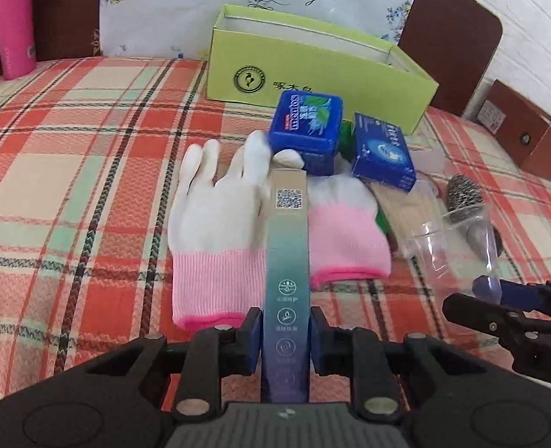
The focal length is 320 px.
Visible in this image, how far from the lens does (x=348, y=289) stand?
213 mm

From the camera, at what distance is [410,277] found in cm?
23.5

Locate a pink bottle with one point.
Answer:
(13, 20)

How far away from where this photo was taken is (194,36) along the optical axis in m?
0.414

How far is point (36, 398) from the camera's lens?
0.049 meters

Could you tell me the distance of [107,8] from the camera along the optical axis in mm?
347

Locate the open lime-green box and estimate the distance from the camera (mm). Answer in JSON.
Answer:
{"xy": [316, 70], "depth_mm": 321}

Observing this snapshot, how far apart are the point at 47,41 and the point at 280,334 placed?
566mm

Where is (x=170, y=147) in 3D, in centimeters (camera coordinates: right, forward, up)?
(-9.6, 27.5, 7.0)

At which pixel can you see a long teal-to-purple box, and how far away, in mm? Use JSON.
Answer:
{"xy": [286, 271], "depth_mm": 139}

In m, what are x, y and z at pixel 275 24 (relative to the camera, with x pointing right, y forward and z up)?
(-0.003, 0.404, 0.293)

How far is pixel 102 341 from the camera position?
151 mm

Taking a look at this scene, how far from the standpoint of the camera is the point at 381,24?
1.371 ft

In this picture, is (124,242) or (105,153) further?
(105,153)

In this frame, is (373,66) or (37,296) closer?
(37,296)

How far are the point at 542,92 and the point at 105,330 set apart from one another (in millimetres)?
911

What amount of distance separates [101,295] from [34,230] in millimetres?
82

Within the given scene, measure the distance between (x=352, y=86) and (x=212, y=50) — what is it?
0.162 metres

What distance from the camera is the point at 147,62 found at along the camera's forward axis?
0.392 meters

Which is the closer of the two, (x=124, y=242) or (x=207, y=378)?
(x=207, y=378)
